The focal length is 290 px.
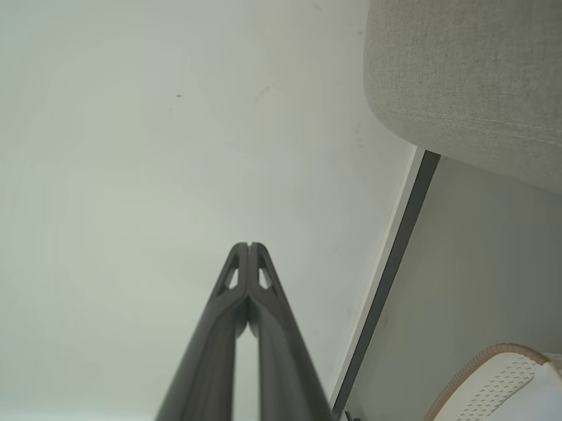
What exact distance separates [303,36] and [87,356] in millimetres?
1001

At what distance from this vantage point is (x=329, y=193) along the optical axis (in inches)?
27.40

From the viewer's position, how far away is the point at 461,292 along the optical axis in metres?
0.610

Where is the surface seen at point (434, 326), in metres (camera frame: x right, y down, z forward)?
(0.350, 0.268, 0.667)

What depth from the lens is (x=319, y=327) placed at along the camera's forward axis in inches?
33.38

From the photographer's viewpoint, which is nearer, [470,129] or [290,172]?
[470,129]

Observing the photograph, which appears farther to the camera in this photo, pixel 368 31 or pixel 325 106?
pixel 325 106

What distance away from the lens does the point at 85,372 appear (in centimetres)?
77.3

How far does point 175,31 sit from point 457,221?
68.2 cm

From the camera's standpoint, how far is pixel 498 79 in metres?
0.191

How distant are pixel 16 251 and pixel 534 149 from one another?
0.912m

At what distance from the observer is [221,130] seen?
1.978ft

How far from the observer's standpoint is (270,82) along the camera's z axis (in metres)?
0.588

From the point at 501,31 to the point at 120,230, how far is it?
70.7cm

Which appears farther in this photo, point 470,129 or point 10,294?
point 10,294

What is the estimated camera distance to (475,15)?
0.645 ft

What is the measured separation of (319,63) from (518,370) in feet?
1.978

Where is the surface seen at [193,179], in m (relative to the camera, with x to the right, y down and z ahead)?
(-0.200, -0.069, 0.630)

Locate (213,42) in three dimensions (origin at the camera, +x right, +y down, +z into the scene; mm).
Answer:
(-129, -315, 545)

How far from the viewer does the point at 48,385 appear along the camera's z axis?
2.518ft

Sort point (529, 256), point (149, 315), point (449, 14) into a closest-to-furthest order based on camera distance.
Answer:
point (449, 14) → point (529, 256) → point (149, 315)

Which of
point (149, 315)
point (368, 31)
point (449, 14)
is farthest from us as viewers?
point (149, 315)

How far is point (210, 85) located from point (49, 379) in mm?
985
